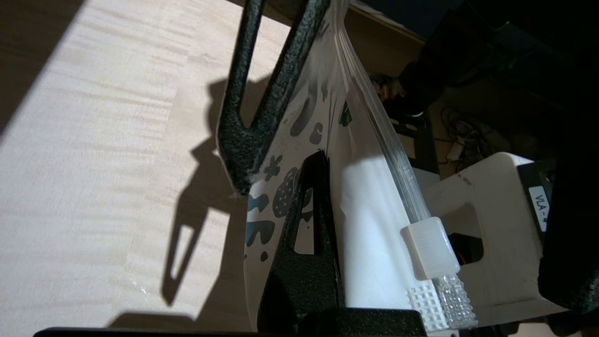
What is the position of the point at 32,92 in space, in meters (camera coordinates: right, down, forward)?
(-0.172, -0.054, 0.198)

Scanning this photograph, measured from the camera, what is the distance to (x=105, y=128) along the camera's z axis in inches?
8.17

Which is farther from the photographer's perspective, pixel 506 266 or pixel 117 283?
pixel 506 266

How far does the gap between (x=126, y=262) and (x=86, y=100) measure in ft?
0.382

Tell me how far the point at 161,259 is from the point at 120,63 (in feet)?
0.502

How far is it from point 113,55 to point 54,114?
2.56 inches

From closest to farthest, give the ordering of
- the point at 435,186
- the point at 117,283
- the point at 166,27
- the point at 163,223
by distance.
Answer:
the point at 117,283 → the point at 163,223 → the point at 166,27 → the point at 435,186

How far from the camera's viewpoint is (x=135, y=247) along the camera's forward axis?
185 millimetres

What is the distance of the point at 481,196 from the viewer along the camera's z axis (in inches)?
12.39

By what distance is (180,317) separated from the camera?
17.8 cm

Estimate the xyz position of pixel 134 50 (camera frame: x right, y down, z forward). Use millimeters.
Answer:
(-131, -100, 242)

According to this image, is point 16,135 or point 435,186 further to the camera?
point 435,186

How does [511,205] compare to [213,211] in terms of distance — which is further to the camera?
[511,205]

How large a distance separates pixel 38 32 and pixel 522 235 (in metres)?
0.414

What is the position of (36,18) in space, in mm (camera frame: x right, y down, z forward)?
(-188, -113, 220)

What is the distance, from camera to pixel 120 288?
0.568 ft

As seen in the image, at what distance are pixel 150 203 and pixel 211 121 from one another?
0.081 meters

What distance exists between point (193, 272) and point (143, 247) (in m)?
0.034

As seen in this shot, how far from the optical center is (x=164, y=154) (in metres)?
0.217

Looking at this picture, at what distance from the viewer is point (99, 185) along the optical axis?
191mm

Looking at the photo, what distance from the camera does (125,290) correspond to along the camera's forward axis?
17.3cm

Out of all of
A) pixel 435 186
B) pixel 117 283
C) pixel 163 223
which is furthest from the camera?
pixel 435 186

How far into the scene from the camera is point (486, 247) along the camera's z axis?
0.297 meters
